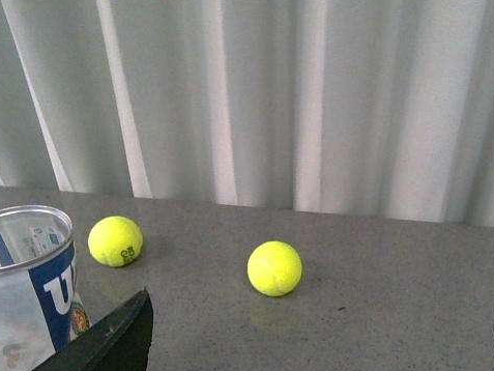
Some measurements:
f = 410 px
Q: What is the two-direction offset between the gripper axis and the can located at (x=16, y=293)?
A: You'd move 17.0 centimetres to the left and 9.6 centimetres down.
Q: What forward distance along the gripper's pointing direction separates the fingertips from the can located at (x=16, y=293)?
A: Estimated 11.3 centimetres.
